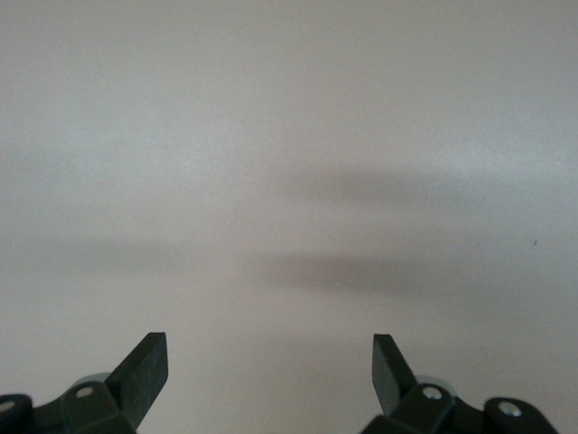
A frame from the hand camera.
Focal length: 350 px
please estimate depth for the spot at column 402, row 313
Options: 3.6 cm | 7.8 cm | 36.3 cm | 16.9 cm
36.3 cm
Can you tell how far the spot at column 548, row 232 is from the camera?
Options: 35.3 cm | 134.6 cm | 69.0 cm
35.3 cm
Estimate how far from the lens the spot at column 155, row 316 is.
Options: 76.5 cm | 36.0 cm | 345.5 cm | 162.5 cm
36.0 cm
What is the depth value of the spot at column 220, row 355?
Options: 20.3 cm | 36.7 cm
36.7 cm
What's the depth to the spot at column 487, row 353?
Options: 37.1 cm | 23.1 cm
37.1 cm
